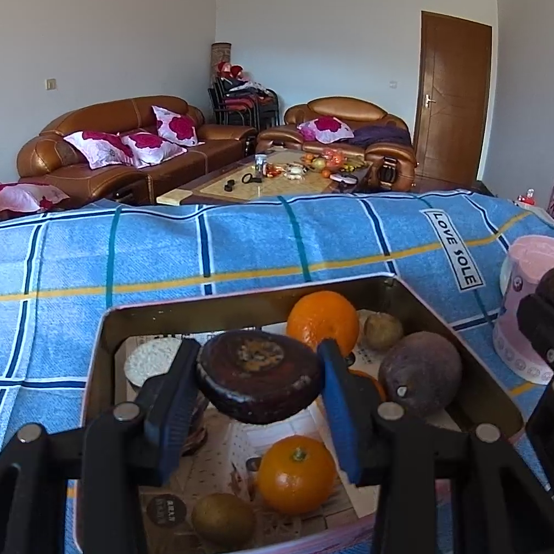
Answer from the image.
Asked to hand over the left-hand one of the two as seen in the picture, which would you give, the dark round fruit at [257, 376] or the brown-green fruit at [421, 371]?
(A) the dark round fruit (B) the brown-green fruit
A
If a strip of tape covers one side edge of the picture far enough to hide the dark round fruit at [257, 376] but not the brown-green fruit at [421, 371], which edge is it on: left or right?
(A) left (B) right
A
